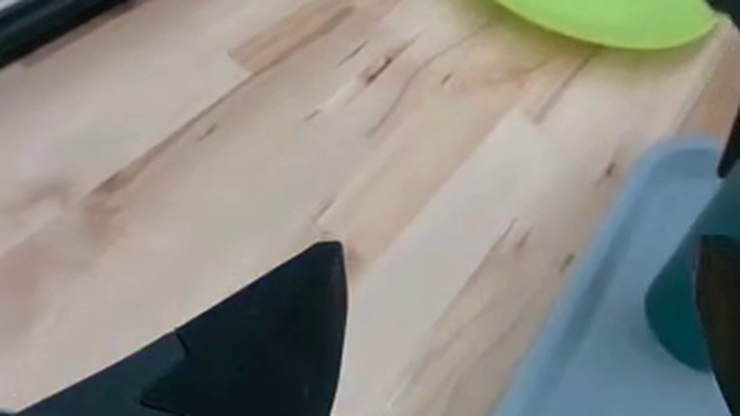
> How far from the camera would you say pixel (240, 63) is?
Roughly 46.1 centimetres
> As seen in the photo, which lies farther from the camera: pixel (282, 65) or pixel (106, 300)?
Pixel (282, 65)
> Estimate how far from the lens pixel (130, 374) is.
Roughly 7.0 centimetres
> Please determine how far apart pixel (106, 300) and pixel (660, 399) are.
Roughly 28.3 centimetres
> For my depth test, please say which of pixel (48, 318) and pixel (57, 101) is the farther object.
Pixel (57, 101)
